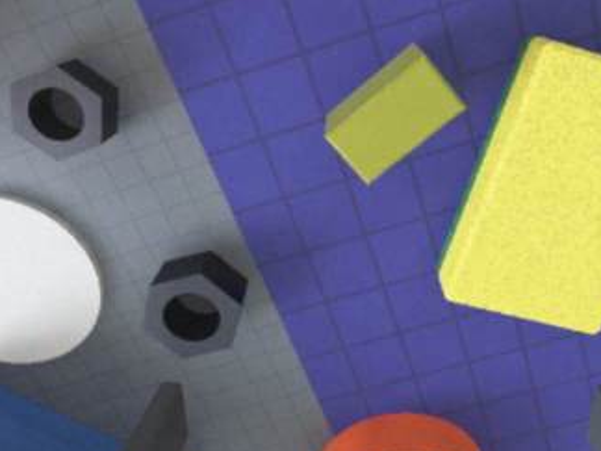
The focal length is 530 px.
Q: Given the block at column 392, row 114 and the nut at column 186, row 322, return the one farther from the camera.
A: the nut
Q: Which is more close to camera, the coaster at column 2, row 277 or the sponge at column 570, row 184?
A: the sponge
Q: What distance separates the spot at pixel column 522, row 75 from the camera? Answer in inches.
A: 7.4 in
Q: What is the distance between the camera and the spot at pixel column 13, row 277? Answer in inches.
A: 9.9 in
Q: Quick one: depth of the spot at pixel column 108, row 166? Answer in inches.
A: 9.0 in
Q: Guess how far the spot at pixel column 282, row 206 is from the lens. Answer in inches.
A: 9.2 in
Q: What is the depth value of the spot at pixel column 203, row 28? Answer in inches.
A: 7.9 in
